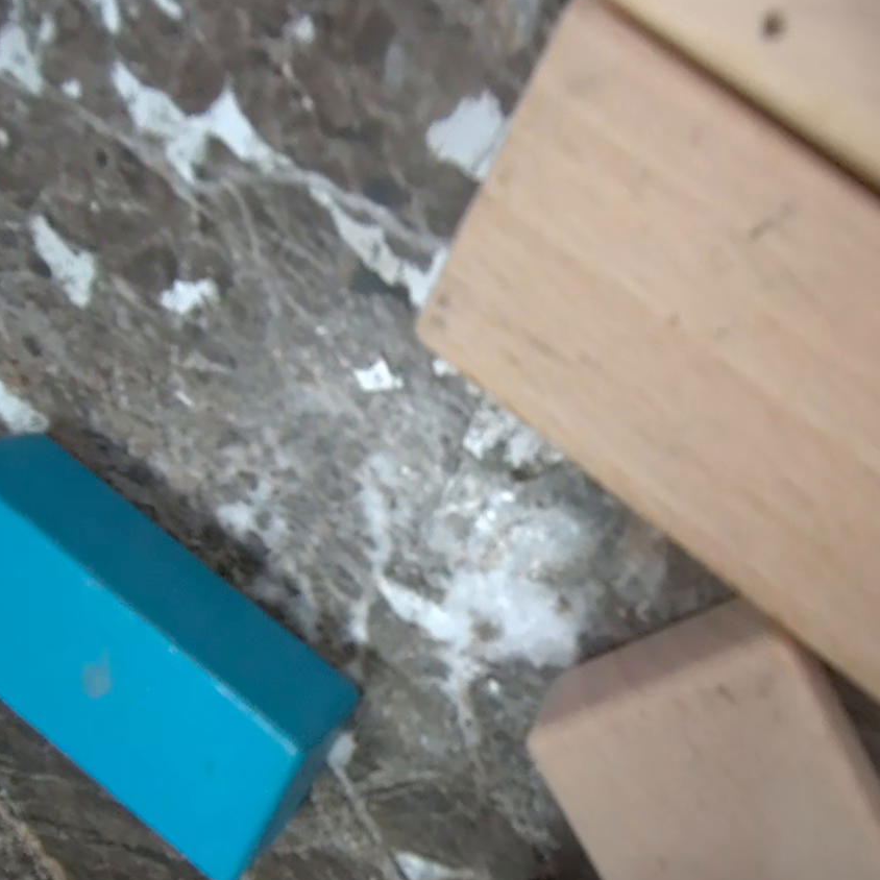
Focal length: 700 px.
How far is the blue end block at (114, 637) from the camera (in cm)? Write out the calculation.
Actual span ≈ 3.2 cm
Edge pixels: (37, 730), (188, 551)
Apparent span = sqrt((188 - 37)^2 + (730 - 551)^2) = 234 px
Depth = focal length * actual span / apparent span = 700 * 3.2 / 234 = 9.6 cm
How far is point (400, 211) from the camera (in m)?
0.078
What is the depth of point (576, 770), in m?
0.074
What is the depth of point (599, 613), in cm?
8.5
